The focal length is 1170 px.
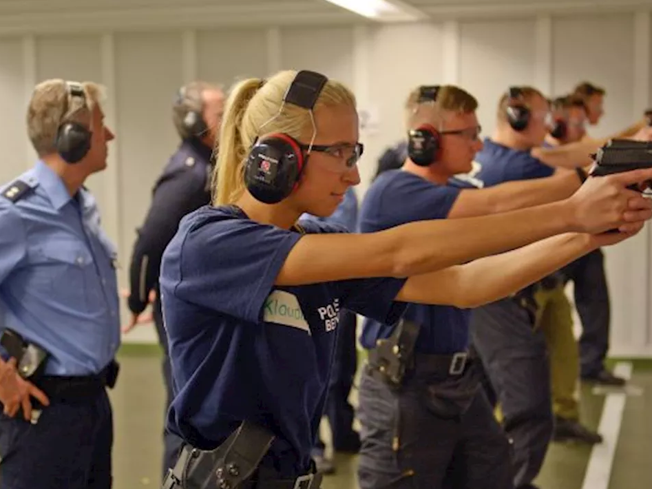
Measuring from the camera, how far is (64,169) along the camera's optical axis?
3.92 meters

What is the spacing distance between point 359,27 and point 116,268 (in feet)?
17.8

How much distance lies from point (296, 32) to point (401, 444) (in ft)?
20.2

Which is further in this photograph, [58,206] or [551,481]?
[551,481]

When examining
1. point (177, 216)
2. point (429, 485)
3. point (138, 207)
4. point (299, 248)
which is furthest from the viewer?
point (138, 207)

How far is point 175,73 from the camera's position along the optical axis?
9.66 metres

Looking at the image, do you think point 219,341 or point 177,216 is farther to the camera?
point 177,216

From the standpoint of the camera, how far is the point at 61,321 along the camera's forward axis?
3.83 metres

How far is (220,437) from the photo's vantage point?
2.55 meters

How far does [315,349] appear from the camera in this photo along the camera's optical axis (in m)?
2.55

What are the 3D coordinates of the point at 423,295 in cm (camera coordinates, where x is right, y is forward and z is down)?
(24, 284, 12)

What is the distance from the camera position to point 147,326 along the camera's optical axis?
1002cm

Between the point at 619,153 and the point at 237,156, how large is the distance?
828mm

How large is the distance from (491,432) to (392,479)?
0.43 meters

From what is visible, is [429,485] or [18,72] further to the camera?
[18,72]

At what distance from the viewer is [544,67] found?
8952 millimetres

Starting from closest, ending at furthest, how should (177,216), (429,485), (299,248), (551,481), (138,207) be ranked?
(299,248)
(429,485)
(177,216)
(551,481)
(138,207)

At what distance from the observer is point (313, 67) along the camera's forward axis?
9.41 m

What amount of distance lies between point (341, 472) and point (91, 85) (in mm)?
2856

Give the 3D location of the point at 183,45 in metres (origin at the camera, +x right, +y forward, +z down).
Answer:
(-1.17, 9.62, -1.63)

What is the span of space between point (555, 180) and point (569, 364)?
2867 mm

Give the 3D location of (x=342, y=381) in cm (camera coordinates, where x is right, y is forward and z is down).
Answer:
(9, 644, 75)

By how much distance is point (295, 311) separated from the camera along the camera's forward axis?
97.1 inches
